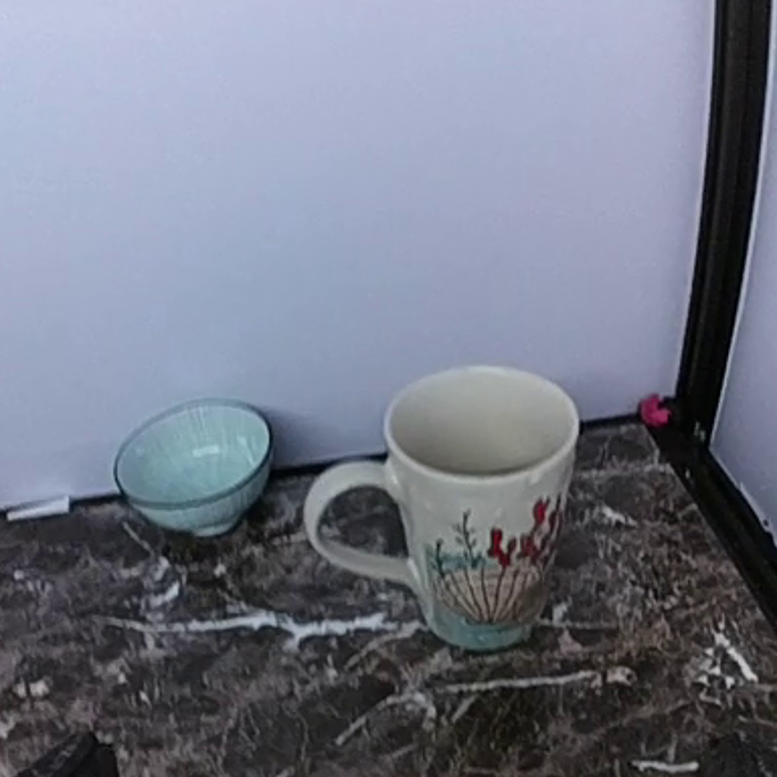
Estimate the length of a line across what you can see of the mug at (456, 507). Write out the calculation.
Physical span ≈ 12.9 cm
Edge pixels: (404, 583), (545, 380)
Span in pixels = √((545 - 404)² + (583 - 380)²) = 247 px
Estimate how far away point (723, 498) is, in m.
0.483
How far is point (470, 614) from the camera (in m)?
0.356
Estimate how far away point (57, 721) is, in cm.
35.1
